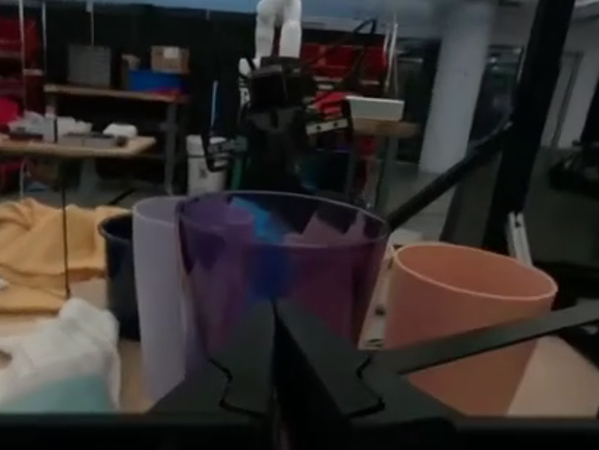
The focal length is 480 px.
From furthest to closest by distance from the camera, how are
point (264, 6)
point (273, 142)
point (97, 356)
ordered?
1. point (264, 6)
2. point (273, 142)
3. point (97, 356)

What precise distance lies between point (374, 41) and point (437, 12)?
50.75 inches

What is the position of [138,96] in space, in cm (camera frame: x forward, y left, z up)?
(446.3, 155.9, 124.5)

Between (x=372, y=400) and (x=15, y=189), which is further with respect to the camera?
(x=15, y=189)

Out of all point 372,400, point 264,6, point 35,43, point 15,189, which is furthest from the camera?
point 35,43

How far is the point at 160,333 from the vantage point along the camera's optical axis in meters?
0.302

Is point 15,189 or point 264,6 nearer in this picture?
point 264,6

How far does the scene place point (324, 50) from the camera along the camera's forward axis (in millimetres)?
4616

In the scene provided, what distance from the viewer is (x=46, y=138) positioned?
2329mm

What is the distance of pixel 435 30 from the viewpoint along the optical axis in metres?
5.595

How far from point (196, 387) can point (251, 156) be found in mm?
520

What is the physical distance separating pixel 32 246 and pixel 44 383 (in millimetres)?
355

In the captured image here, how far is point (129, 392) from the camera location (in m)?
0.334

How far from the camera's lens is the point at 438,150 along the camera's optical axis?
5.775 metres

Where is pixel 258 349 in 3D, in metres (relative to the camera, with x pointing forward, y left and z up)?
(0.077, 0.007, -0.020)

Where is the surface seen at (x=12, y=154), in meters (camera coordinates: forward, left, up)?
(2.096, 1.357, 0.336)

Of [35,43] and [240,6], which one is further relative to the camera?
[240,6]

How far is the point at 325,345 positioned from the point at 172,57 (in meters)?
5.096

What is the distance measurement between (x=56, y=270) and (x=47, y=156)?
6.069 feet

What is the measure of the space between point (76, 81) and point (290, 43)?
3.090 m

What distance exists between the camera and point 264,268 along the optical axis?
175 mm

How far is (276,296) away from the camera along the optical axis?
176 mm

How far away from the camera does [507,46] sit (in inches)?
225.24
